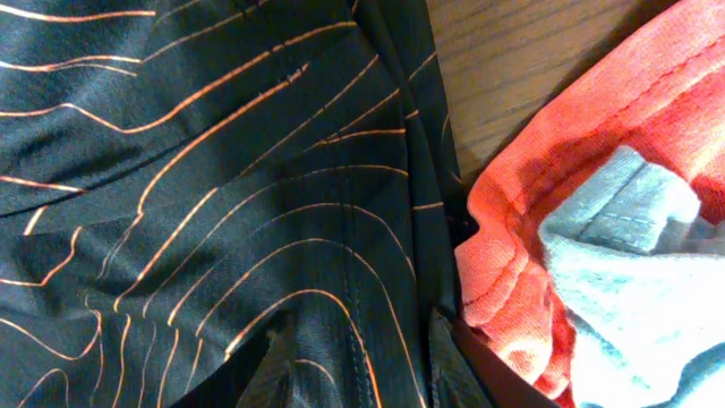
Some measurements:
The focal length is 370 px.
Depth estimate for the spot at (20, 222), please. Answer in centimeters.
roughly 10.0 centimeters

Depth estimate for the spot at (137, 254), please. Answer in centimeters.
roughly 10.1 centimeters

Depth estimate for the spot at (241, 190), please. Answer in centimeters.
roughly 9.3 centimeters

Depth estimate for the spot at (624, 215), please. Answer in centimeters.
roughly 8.1 centimeters

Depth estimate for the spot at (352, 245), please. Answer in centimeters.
roughly 9.0 centimeters

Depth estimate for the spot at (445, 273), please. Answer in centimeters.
roughly 9.0 centimeters

